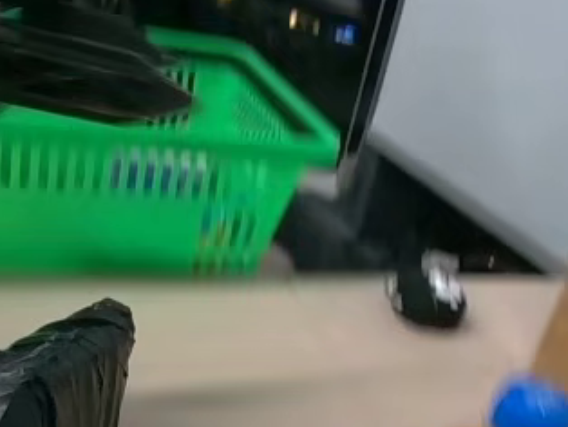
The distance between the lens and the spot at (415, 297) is 58 cm.
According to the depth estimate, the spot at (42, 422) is 7 cm from the camera.
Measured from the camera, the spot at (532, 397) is 24 cm away.
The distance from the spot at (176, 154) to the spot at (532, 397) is 36 cm.
